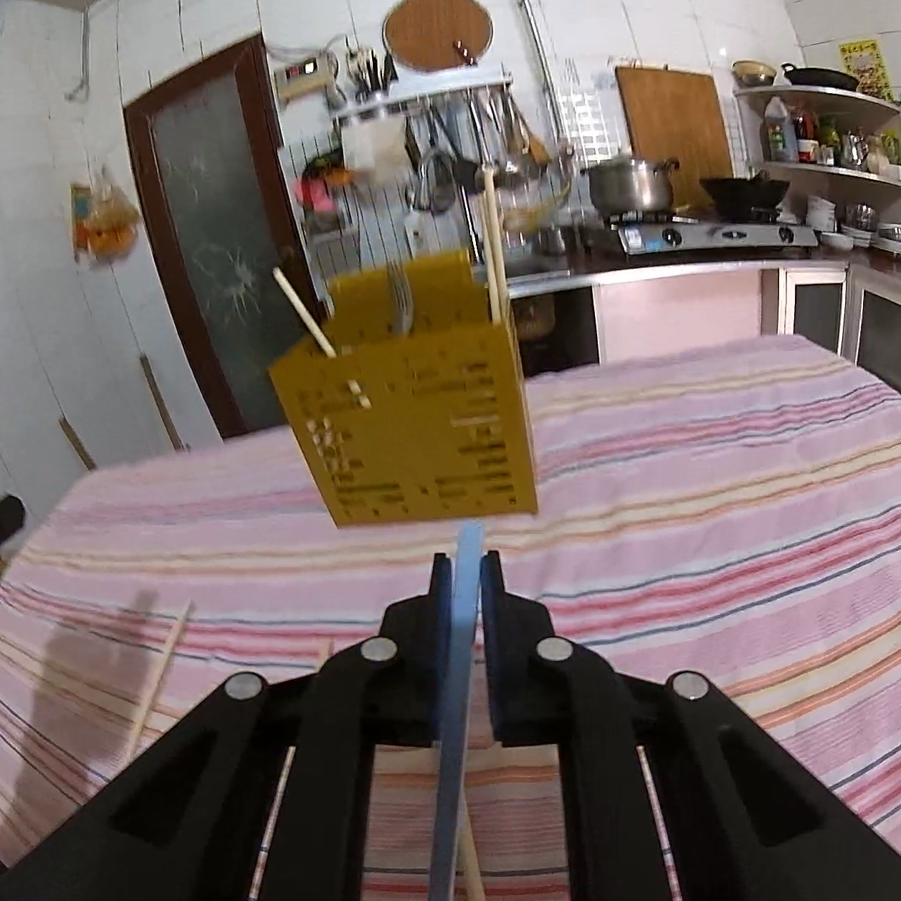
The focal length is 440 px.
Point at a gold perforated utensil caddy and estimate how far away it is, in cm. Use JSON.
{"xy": [411, 426], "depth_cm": 26.6}
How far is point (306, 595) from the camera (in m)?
0.256
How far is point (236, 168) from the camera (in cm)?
119.6
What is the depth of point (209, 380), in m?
1.606
